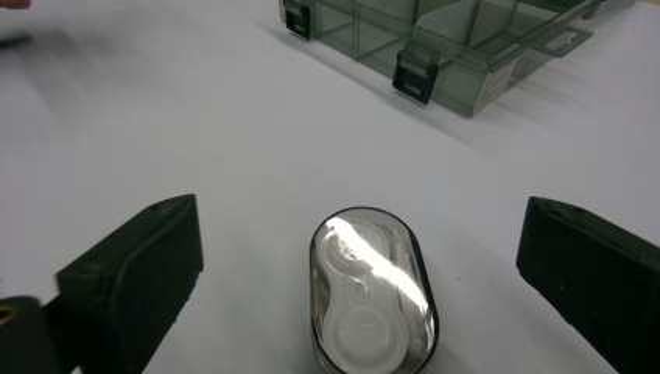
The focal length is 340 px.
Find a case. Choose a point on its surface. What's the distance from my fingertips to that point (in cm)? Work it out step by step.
Where the fingertips would meet: at (356, 206), depth ≈ 11.2 cm
Case: at (372, 295), depth ≈ 11.0 cm
Forward = object depth - fingertip depth = 11.0 - 11.2 = -0.2 cm
Right of the fingertips ≈ 0.5 cm
Down from the fingertips ≈ 2.9 cm
Total distance = sqrt(forward^2 + right^2 + down^2) = sqrt((-0.2)^2 + 0.5^2 + 2.9^2) = 2.9 cm
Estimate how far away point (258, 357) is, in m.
0.12
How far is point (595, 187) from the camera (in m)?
0.17
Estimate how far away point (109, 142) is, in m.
0.19
